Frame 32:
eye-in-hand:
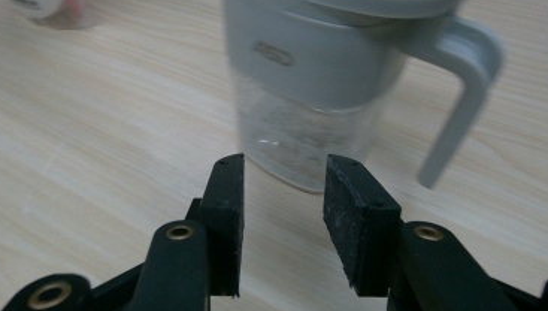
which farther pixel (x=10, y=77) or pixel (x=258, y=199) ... pixel (x=10, y=77)
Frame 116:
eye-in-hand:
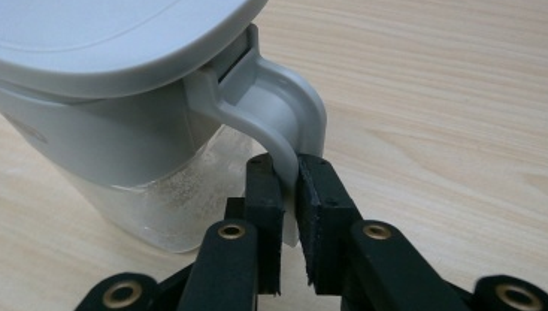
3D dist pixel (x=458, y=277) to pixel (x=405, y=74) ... 13.7 cm
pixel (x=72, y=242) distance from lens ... 15.4 cm
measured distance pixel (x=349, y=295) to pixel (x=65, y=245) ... 14.4 cm
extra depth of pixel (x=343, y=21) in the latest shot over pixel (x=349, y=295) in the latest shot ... 18.9 cm
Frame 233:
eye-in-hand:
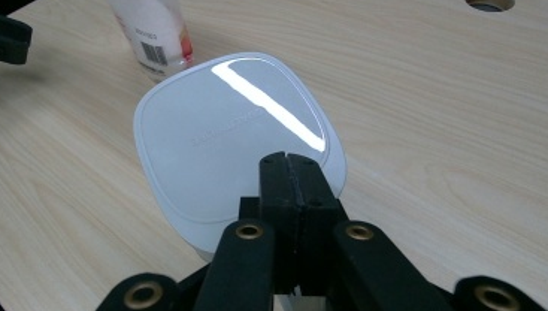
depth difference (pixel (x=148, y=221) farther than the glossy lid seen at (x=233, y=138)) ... 10.4 cm
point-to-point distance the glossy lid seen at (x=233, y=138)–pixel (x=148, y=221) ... 14.3 cm
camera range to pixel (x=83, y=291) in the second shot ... 14.2 cm
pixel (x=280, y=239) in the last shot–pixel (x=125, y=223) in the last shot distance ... 20.0 cm
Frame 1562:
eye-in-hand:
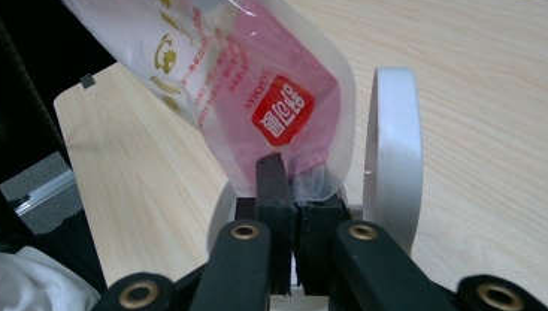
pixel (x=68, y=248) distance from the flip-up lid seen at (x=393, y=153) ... 45.2 cm
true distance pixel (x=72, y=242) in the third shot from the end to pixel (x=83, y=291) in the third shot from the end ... 2.6 cm
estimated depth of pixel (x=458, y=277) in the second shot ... 15.2 cm
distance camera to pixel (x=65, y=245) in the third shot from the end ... 15.3 cm
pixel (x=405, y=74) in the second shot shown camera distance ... 23.0 cm
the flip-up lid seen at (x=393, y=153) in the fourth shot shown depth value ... 9.3 cm
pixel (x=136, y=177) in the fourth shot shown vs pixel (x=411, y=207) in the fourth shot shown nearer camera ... pixel (x=411, y=207) in the fourth shot shown
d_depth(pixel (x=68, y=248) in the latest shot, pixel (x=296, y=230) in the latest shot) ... 32.1 cm
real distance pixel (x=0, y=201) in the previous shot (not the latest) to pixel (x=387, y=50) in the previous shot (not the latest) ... 38.6 cm
